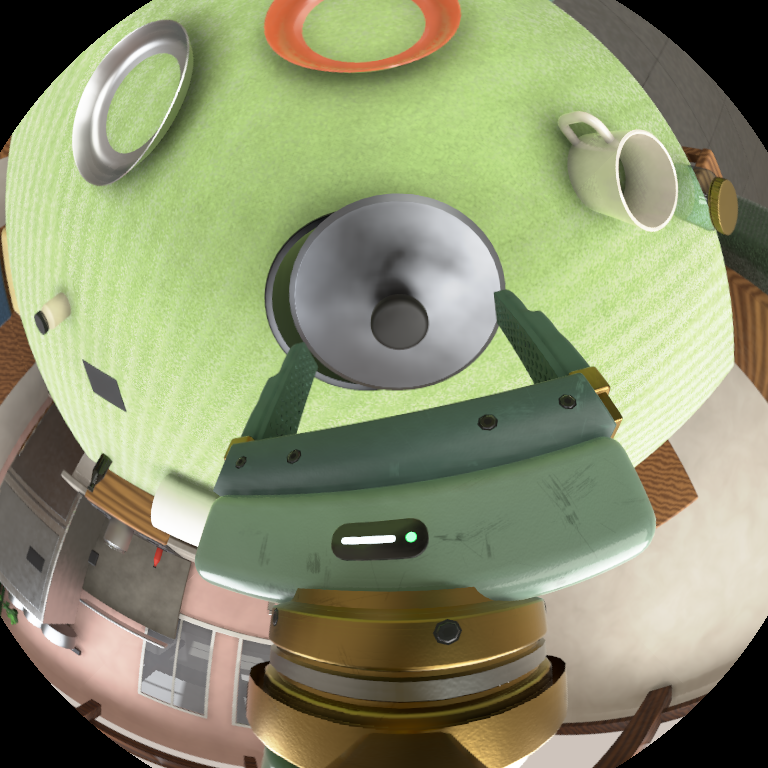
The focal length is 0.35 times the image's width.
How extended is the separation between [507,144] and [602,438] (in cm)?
27.9

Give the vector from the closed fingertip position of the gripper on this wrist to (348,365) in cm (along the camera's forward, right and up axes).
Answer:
(7.5, -3.8, -1.5)

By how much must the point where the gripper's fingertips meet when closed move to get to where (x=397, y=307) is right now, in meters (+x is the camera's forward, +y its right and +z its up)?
(0.010, 0.000, 0.016)

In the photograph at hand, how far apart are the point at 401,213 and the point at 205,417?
47.8cm

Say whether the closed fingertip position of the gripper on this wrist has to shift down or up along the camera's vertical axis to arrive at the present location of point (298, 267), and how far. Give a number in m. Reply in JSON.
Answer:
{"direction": "up", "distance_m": 0.051}

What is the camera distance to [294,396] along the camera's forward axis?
0.132 meters

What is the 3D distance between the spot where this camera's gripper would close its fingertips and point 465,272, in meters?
0.069

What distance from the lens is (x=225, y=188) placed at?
0.195 metres

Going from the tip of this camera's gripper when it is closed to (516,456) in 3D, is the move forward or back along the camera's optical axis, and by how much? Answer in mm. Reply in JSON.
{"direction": "back", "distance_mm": 100}

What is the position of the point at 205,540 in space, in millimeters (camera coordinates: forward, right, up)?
(53, -48, -42)

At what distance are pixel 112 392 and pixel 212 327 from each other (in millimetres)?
412

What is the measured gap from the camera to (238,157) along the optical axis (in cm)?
17.5

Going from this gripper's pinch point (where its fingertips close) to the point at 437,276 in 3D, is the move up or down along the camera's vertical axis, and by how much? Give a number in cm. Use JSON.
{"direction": "up", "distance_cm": 4.3}

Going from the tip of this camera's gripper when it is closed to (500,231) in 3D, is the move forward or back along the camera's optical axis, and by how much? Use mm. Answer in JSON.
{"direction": "forward", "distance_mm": 80}

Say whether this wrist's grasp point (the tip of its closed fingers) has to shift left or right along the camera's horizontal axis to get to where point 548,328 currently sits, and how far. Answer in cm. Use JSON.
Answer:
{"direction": "right", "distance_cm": 5.8}

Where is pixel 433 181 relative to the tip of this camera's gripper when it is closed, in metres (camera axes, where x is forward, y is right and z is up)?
(0.052, 0.038, 0.160)

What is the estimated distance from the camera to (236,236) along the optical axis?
0.763 ft

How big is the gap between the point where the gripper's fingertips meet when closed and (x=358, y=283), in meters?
0.054

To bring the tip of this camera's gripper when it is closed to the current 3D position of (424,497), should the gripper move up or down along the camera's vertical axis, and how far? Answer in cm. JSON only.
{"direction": "down", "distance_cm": 5.2}

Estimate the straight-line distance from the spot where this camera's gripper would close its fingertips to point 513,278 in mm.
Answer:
197
